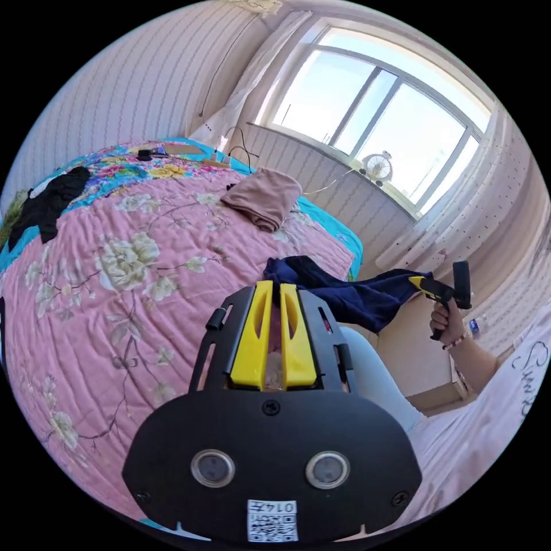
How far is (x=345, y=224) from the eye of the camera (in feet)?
4.610

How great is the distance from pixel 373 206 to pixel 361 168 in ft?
1.165

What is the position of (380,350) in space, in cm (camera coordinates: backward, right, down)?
(-120.1, 91.7, 63.6)

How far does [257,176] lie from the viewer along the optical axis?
0.645 meters

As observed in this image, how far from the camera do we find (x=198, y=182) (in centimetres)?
61.9

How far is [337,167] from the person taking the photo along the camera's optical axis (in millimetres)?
1178

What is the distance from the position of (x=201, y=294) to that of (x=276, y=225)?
373 millimetres

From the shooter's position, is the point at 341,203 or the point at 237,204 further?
the point at 341,203

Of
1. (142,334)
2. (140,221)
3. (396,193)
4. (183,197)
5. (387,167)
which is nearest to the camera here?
(142,334)

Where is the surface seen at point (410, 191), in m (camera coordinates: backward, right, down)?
(-1.073, 1.250, -0.838)

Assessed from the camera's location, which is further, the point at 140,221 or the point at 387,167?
the point at 387,167

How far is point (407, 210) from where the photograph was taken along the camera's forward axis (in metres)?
1.034

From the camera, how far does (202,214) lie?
0.482 metres

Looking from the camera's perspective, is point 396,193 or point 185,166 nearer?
point 185,166

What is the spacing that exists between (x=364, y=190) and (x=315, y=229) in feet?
2.920

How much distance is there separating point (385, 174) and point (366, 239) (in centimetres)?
62.8

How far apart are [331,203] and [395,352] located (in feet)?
4.673

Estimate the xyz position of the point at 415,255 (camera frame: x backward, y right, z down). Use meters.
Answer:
(-1.034, 1.126, -0.201)

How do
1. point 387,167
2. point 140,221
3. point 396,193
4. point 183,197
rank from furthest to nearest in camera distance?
point 396,193
point 387,167
point 183,197
point 140,221

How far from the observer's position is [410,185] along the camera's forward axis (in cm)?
103.8

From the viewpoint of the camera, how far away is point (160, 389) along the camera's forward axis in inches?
7.20

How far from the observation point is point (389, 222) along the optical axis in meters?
1.172

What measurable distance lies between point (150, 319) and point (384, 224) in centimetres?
162.9
